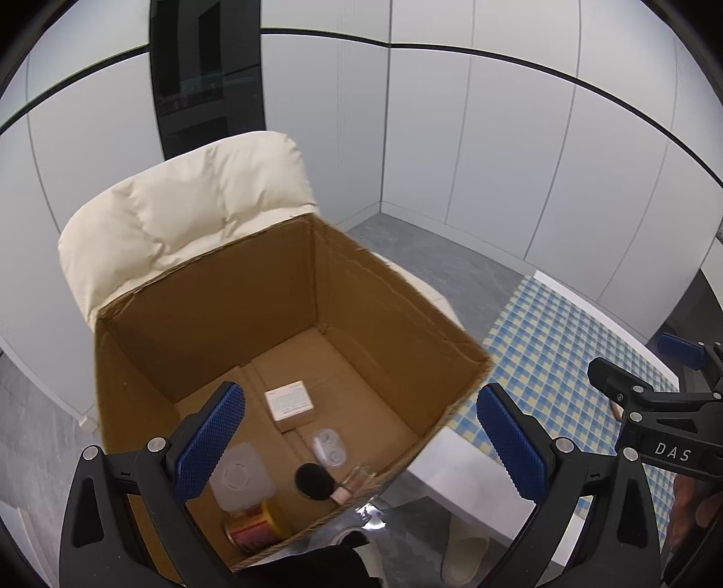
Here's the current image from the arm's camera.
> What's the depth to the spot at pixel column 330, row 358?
43.7 centimeters.
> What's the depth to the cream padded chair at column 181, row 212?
39.9 centimeters.
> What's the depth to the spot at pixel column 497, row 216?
119.2 centimeters.
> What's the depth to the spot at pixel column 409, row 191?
143.7 centimeters.
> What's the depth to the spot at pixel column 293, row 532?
24.4 centimeters.
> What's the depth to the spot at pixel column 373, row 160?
135.3 centimeters.
